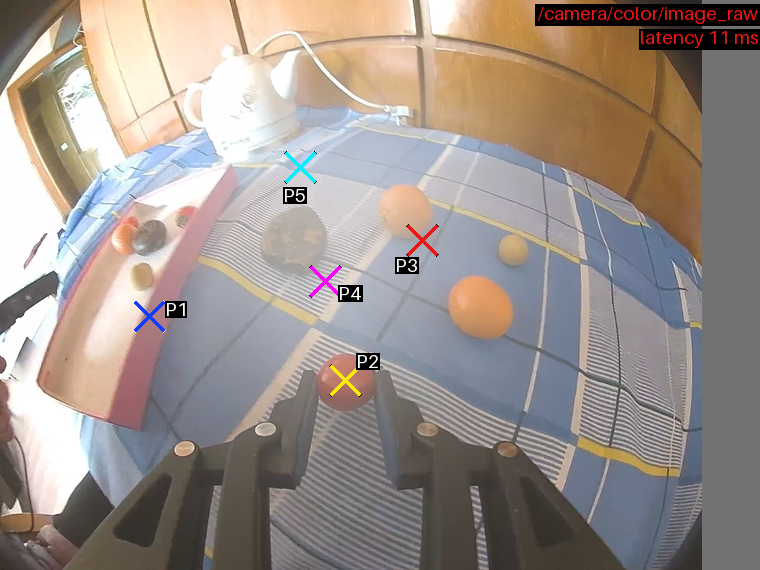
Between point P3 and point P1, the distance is 20.9 centimetres.
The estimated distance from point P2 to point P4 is 8.8 centimetres.
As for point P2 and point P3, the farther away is point P3.
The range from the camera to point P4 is 18.4 centimetres.
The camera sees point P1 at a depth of 15.1 centimetres.
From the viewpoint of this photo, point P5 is 28.5 centimetres away.
